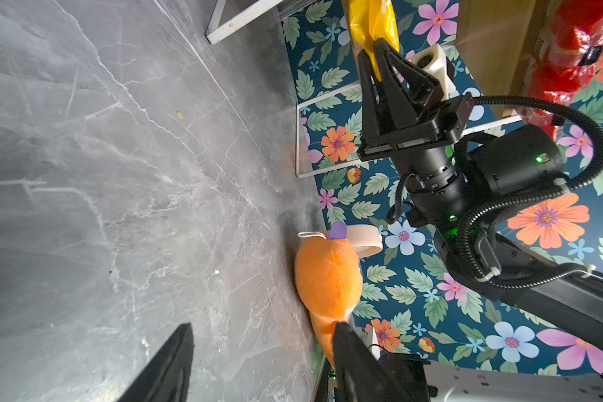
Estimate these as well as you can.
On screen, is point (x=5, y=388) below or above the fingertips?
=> Below
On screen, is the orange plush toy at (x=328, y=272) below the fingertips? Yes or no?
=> No
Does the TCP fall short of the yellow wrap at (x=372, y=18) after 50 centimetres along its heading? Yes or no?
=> No
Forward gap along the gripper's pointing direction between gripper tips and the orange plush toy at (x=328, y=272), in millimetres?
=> 188
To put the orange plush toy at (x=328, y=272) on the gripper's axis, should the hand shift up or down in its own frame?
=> down
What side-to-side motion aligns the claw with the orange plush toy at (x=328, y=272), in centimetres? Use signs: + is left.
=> -8.5
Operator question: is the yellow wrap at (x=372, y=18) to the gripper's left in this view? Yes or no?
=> No
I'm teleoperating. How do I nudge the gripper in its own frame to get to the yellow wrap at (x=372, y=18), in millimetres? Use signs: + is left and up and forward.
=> (-101, 122, 207)
